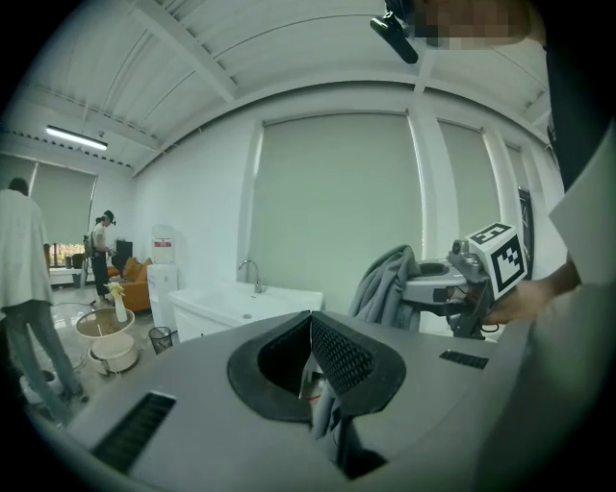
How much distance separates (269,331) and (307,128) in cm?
178.7

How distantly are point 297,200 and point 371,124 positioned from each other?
111.1cm

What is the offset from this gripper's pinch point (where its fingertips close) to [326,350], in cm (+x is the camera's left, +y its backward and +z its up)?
(-0.3, 3.1, -1.5)

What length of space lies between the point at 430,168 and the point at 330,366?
1.472m

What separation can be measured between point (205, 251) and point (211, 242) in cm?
13.0

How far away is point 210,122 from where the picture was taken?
59.93 inches

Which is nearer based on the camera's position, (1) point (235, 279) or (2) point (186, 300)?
(2) point (186, 300)

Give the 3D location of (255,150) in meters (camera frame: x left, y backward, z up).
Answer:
(0.587, -1.388, 1.002)

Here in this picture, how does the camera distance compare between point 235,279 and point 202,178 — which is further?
point 202,178

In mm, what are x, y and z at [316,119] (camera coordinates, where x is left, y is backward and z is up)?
(-75, -1313, 1337)

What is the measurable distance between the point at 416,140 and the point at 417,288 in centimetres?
165.3

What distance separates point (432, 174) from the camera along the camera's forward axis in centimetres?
91.1

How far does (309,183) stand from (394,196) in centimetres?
76.7

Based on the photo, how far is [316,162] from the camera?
4.232ft

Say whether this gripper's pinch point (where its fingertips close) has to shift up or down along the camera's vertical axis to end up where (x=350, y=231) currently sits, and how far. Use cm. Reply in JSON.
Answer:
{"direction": "up", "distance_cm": 14.3}

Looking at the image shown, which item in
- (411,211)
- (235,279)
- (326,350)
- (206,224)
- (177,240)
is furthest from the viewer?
(177,240)

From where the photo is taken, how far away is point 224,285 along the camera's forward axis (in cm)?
119.1

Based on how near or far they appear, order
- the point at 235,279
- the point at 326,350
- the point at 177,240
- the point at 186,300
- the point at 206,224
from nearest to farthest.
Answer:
the point at 326,350
the point at 186,300
the point at 235,279
the point at 206,224
the point at 177,240

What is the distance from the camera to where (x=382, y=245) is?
1.138 meters

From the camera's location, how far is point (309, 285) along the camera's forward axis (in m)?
1.251

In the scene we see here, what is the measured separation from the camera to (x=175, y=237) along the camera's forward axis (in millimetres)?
1501

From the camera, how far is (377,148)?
3.829 ft

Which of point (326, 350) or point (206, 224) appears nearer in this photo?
point (326, 350)

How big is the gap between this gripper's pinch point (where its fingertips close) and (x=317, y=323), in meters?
0.017

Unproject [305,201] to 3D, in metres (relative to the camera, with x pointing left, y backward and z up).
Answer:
(0.034, -1.294, 0.369)

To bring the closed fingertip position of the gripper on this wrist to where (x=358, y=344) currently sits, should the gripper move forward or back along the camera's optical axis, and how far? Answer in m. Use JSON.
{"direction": "back", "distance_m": 0.051}

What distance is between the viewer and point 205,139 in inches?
59.23
